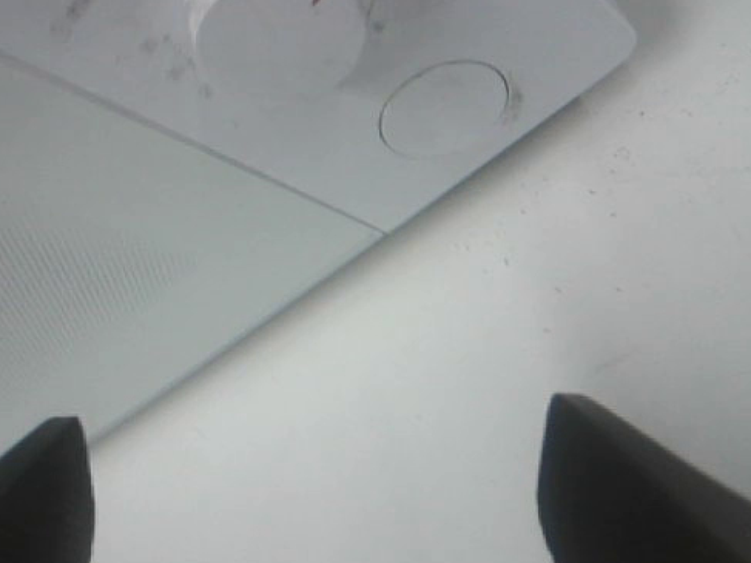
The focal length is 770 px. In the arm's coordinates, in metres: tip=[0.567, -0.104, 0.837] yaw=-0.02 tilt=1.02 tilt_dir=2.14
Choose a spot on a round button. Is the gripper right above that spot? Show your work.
Round button: at (443, 108)
Spot straight below the gripper: (566, 517)
Offset right in the image ≈ -0.002 m
Offset up in the image ≈ 0.102 m
Image right, in the arm's axes = (cos(yaw), sin(yaw)) = (cos(-0.02), sin(-0.02)) = (1.000, -0.020)
Image up, in the arm's axes = (-sin(yaw), cos(yaw)) = (0.020, 1.000)
Move = offset right × image right + offset up × image up = -0.002 × (1.000, -0.020) + 0.102 × (0.020, 1.000) = (0.000, 0.102) m
Goal = tip + move = (0.567, -0.104) + (0.000, 0.102) = (0.567, -0.002) m
Length of the move = √(0.000² + 0.102²) = 0.102 m
Lined up (within 0.02 m)? 0.102 ≥ 0.02, so no
